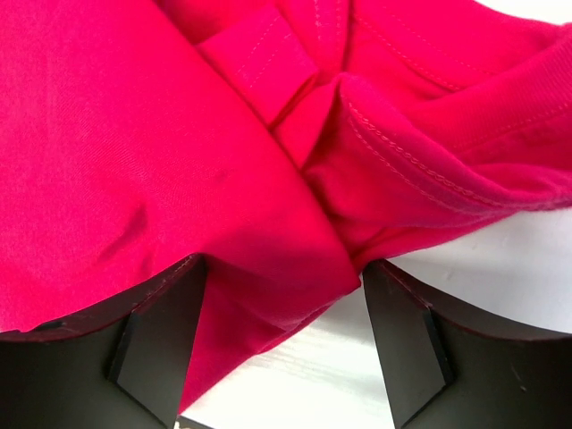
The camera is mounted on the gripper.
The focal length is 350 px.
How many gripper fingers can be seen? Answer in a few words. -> Two gripper fingers.
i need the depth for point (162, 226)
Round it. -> ~14 cm.
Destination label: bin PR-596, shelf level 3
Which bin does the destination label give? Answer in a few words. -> Bin PR-596.
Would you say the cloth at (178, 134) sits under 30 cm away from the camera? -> Yes.
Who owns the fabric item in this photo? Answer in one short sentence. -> The photo can't tell me who owns it.
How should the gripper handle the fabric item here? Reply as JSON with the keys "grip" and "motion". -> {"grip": "pinch a fold of the fabric firmly between both fingers", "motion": "lift slowly so it does not slip or snag"}
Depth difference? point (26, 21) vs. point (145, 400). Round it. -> ~5 cm.
